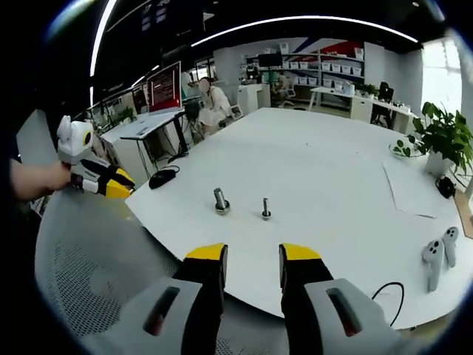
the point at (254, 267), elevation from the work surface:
0.0 centimetres.
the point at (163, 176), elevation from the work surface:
1.9 centimetres.
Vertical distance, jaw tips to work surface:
16.5 centimetres.
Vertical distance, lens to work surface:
28.6 centimetres.
